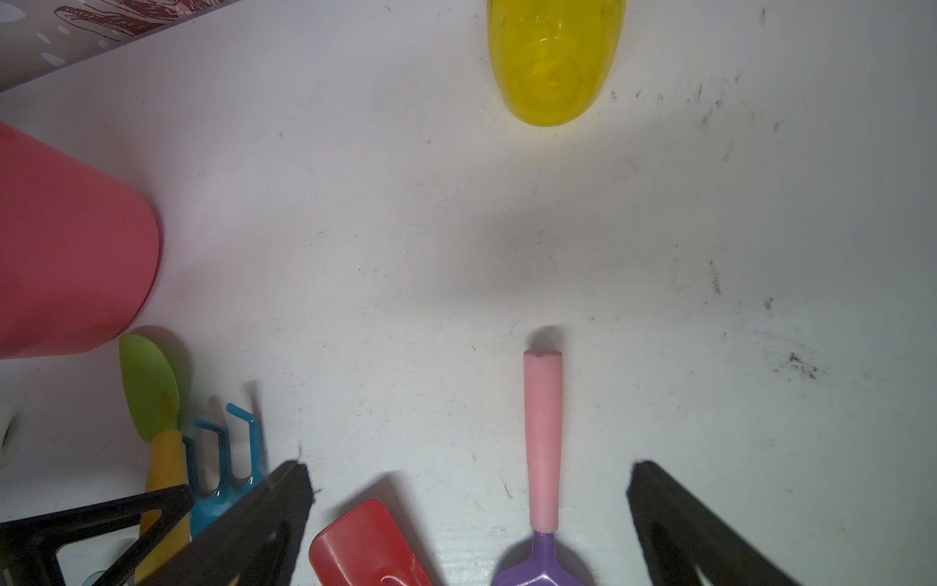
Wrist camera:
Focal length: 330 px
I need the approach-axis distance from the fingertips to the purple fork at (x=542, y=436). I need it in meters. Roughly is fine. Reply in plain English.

The fingertips would come level with the purple fork at (x=542, y=436) after a forward move of 0.08 meters.

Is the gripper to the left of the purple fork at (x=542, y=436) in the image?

yes

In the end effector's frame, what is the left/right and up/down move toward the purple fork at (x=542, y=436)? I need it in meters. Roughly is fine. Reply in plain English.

The in-plane displacement from the gripper axis to the purple fork at (x=542, y=436) amounts to 0.04 meters to the right and 0.08 meters down.

